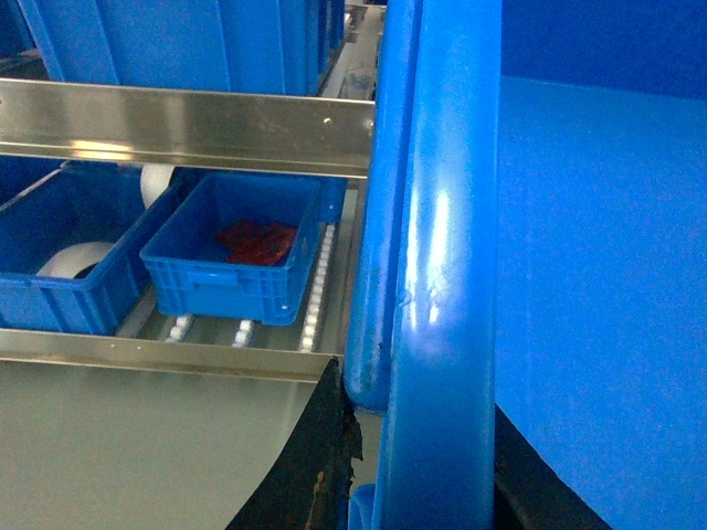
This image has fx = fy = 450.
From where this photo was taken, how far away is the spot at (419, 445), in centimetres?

6.4

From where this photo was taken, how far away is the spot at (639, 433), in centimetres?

21.5

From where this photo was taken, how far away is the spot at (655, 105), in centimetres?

28.0

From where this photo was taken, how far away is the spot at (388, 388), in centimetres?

7.0

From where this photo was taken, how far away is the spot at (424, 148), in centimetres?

7.5

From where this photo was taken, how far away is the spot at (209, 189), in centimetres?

118.0

